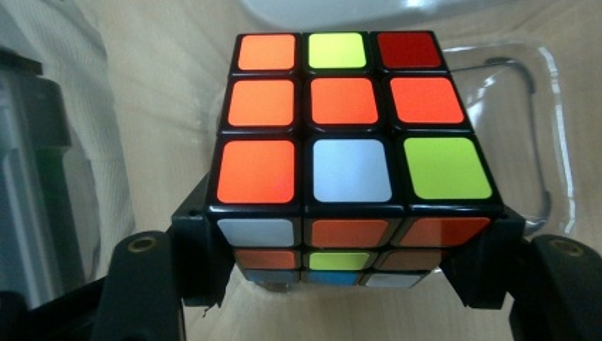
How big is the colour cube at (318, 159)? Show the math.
Actual size: about 6.3 cm
Opposite edges: (213, 159), (484, 159)
Size in the image = 484 - 213 = 271 px
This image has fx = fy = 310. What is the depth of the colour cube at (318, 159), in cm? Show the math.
Depth = focal length * actual size / size in the image = 310 * 6.3 / 271 = 7.2 cm
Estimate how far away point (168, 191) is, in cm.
18.0
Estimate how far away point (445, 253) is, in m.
0.081
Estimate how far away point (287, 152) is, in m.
0.073
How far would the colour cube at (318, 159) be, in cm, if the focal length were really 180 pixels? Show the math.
Depth = focal length * actual size / size in the image = 180 * 6.3 / 271 = 4.2 cm
